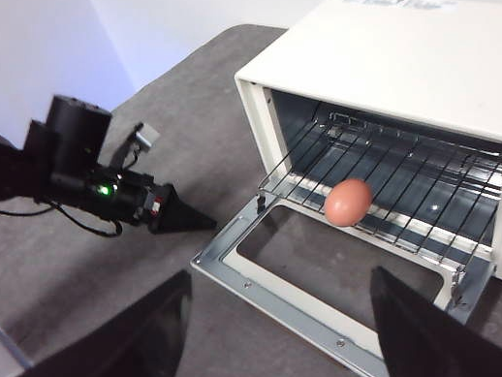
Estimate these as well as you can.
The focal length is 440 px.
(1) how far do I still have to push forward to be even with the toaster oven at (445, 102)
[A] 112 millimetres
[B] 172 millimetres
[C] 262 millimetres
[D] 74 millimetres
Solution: [C]
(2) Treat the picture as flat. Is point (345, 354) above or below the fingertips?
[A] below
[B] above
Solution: [A]
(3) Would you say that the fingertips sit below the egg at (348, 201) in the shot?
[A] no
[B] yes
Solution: [B]
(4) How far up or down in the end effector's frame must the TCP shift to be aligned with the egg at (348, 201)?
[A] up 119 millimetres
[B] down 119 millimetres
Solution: [B]
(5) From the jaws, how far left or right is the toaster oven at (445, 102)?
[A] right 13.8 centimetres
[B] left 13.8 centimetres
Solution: [A]
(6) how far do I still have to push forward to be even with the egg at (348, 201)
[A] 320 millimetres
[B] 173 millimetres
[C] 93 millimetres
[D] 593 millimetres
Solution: [A]
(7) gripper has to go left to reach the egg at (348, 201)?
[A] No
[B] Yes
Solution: [A]
